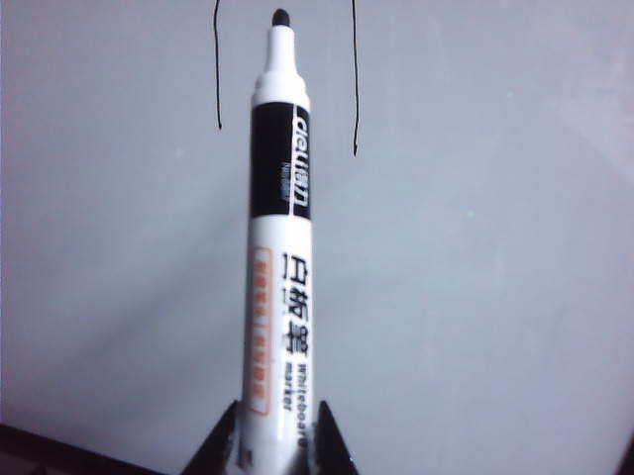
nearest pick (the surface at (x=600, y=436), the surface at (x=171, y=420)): surface at (x=600, y=436)
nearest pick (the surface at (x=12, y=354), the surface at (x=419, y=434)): surface at (x=419, y=434)
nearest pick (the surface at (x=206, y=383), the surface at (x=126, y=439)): surface at (x=206, y=383)
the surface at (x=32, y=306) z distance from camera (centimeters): 56.6
